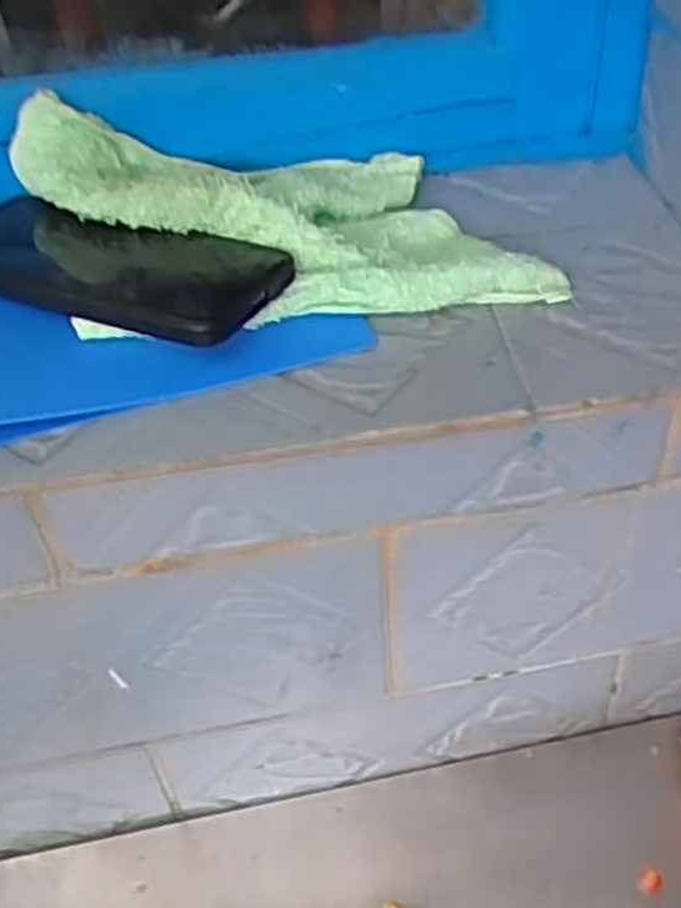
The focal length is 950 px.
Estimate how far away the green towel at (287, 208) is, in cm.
46.5
